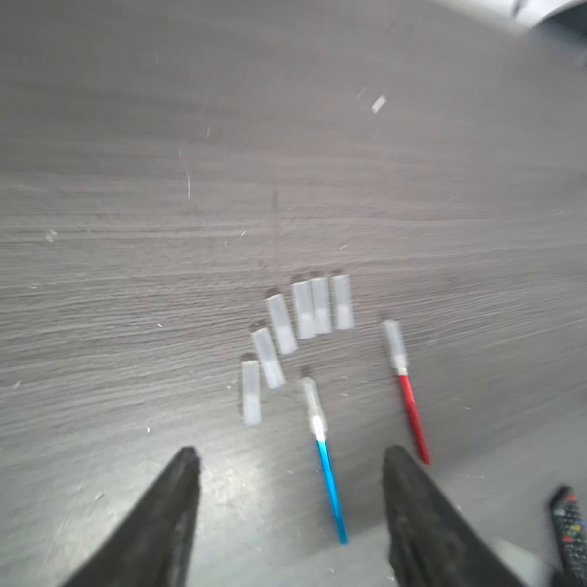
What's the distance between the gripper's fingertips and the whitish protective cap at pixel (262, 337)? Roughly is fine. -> 15 cm
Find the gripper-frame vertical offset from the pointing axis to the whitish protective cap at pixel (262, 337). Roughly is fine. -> 5 cm down
